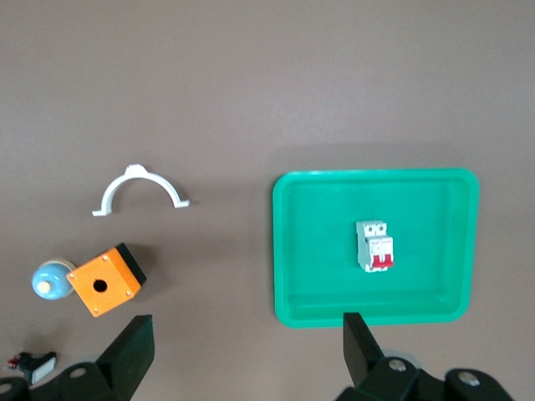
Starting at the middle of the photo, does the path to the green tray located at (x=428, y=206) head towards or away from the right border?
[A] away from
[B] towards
[B]
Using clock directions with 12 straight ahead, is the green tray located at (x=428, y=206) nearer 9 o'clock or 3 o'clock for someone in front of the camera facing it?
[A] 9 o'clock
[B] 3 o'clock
[A]
